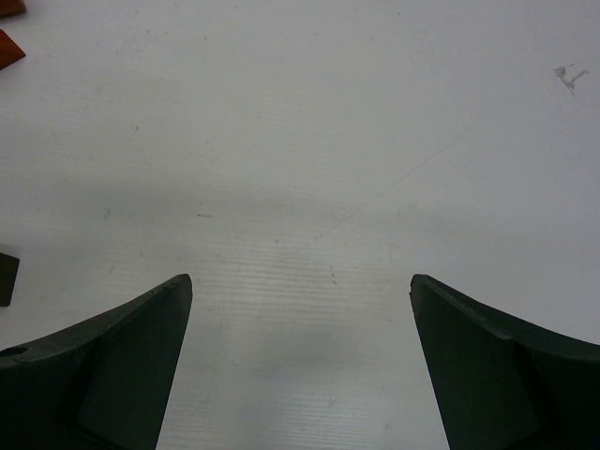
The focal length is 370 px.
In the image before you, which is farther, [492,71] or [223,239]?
[492,71]

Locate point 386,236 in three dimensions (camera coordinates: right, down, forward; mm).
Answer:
(56, 4, 262)

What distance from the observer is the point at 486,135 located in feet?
0.98

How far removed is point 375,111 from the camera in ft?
0.95

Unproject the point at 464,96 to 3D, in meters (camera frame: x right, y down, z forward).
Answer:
(0.132, -0.113, 0.307)

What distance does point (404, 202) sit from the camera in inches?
10.70

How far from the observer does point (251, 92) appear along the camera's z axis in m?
0.28

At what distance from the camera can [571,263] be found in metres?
0.28

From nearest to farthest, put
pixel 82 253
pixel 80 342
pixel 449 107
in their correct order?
pixel 80 342 → pixel 82 253 → pixel 449 107

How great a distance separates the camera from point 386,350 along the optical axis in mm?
241

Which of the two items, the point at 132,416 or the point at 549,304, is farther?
the point at 549,304

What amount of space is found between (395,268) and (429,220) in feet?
0.15

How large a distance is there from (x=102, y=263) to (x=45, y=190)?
63mm

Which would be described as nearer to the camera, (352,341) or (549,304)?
(352,341)

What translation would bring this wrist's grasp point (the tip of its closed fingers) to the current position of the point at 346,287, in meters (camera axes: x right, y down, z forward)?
(0.027, 0.020, 0.099)

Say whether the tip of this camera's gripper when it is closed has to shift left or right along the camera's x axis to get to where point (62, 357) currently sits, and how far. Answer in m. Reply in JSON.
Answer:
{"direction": "left", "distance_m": 0.046}

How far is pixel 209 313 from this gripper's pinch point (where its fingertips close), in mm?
107

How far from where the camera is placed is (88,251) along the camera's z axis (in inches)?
9.02

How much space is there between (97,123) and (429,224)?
0.806 ft

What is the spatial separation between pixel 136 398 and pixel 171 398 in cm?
13.2

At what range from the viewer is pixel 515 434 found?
77mm

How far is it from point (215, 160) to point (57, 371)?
0.21 m

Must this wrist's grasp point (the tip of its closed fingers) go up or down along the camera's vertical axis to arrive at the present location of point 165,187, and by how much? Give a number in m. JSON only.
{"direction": "up", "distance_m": 0.048}

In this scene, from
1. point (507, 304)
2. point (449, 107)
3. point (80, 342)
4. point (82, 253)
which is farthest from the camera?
point (449, 107)

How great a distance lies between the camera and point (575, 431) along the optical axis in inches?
2.48

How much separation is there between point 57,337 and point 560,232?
1.062 feet

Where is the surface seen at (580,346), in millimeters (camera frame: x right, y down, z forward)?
(56, 24, 75)
